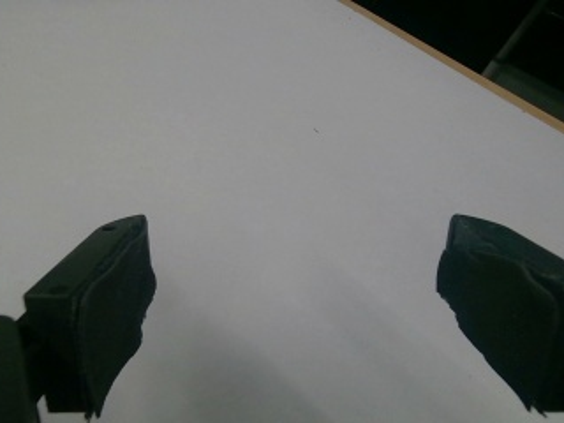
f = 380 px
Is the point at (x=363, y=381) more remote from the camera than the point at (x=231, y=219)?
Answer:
no
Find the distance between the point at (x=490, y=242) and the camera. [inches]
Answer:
3.2 in
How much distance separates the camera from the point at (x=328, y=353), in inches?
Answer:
5.5 in
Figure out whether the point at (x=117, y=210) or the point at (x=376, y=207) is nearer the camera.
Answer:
the point at (x=117, y=210)
